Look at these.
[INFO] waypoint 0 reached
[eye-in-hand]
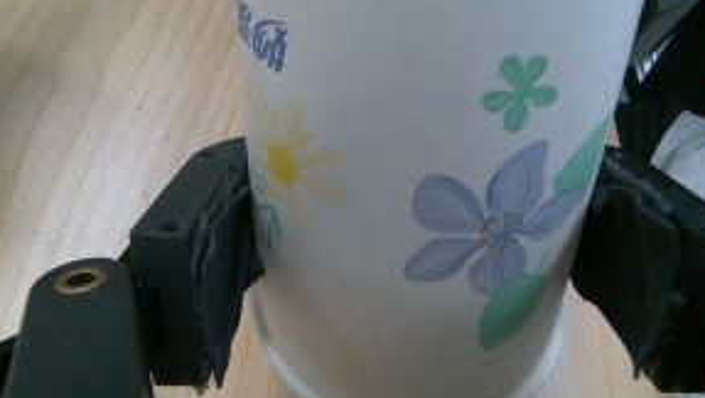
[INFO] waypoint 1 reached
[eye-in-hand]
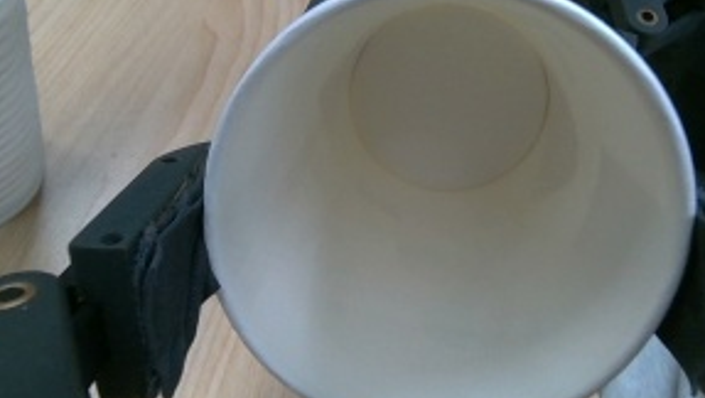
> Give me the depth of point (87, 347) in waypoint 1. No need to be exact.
65 mm
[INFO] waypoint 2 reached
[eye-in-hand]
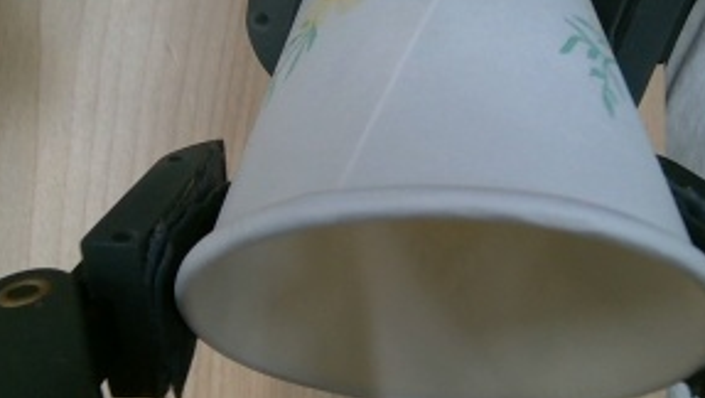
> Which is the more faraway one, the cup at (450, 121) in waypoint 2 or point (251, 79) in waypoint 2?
point (251, 79) in waypoint 2
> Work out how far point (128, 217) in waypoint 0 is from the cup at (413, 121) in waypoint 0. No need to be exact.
151 mm
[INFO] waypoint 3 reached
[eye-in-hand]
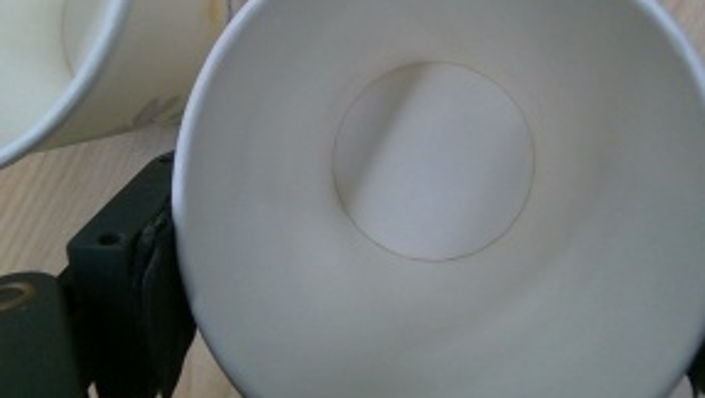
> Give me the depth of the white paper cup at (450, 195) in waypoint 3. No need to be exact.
131 mm
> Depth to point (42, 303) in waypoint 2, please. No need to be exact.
64 mm
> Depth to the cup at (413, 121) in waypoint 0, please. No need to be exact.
63 mm
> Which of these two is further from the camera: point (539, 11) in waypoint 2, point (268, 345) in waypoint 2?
point (268, 345) in waypoint 2
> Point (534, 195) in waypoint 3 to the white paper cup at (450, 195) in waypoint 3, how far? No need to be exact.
20 mm
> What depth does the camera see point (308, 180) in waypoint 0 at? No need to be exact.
72 mm
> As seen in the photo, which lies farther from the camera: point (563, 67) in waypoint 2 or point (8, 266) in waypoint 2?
point (8, 266) in waypoint 2
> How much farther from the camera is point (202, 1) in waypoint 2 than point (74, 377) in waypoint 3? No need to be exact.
138 mm
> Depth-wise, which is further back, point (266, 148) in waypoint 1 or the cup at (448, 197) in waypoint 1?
the cup at (448, 197) in waypoint 1
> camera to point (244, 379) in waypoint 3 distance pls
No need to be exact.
75 mm
